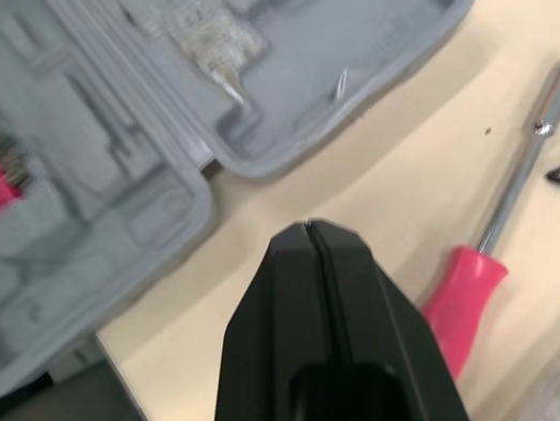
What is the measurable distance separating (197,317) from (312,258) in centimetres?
10.2

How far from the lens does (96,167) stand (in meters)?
0.169

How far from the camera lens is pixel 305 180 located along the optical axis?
16.9 centimetres

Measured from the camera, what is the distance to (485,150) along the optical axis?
0.161m

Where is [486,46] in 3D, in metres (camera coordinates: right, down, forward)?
(0.084, -0.067, 0.169)

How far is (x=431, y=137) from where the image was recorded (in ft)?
0.543

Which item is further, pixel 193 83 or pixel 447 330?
pixel 193 83

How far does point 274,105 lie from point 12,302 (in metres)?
0.135

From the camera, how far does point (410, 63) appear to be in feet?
0.516

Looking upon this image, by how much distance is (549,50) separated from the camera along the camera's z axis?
165mm

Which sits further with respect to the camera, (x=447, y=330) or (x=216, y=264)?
(x=216, y=264)

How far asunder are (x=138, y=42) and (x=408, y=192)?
0.438 feet

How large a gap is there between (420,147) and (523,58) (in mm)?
55

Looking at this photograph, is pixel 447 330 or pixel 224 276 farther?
pixel 224 276

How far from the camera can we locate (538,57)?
166 mm

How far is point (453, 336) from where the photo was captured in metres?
0.136

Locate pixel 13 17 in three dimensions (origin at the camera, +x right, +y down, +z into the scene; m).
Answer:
(-0.133, -0.096, 0.201)

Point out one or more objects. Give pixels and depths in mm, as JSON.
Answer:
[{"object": "screwdriver", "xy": [466, 296], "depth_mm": 139}]
